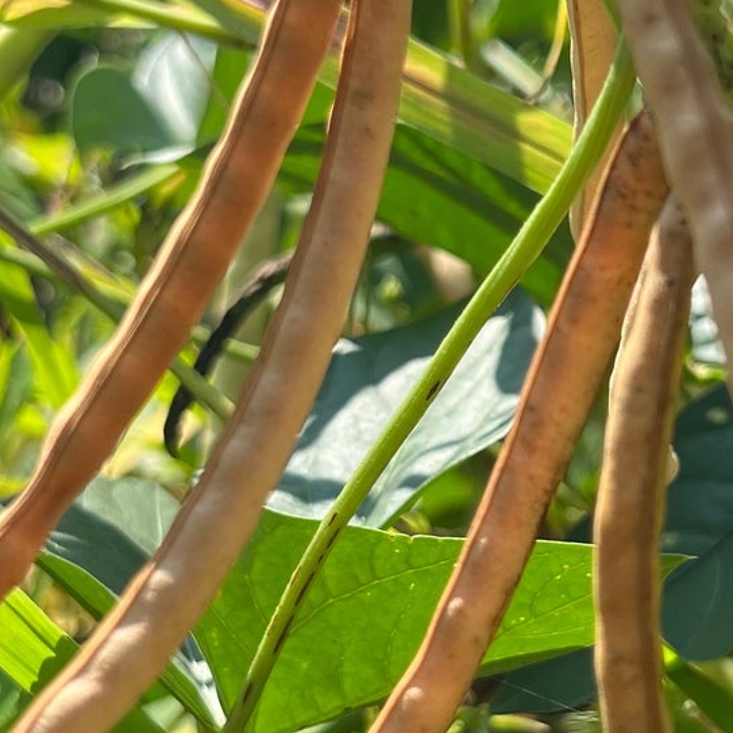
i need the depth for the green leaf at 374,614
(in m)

approx. 0.413 m

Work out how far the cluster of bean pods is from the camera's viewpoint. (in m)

approx. 0.289 m

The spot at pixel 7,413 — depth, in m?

approx. 0.590 m

